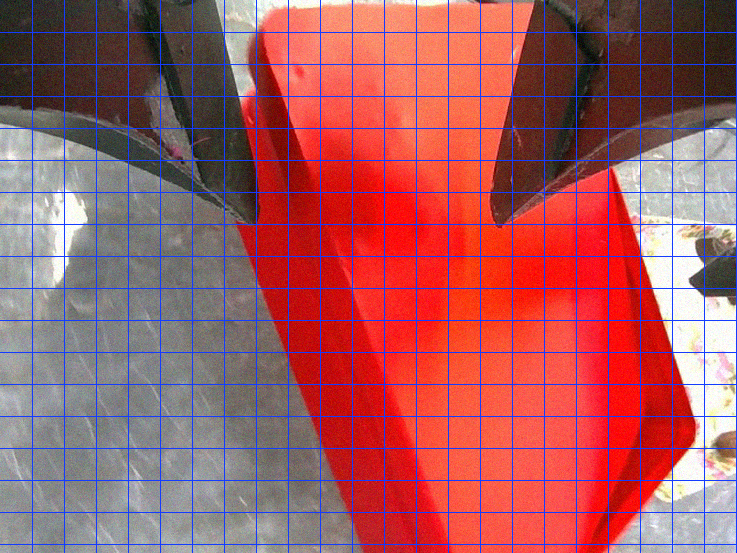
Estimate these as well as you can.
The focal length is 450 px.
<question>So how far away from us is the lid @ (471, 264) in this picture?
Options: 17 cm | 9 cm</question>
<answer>17 cm</answer>
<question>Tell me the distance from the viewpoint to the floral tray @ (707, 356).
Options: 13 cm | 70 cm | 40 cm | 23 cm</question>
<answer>40 cm</answer>
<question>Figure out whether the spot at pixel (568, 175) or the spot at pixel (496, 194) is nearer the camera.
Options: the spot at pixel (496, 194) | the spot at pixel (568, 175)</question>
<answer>the spot at pixel (568, 175)</answer>
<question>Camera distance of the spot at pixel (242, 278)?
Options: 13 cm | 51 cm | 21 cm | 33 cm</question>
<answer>21 cm</answer>
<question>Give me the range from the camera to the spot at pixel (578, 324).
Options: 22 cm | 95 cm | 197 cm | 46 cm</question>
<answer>22 cm</answer>
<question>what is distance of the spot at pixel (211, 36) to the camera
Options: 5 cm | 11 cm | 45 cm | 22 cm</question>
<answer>11 cm</answer>
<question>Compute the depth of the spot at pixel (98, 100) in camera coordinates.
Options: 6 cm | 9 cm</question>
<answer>6 cm</answer>
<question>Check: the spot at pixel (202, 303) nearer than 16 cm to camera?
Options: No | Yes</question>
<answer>No</answer>
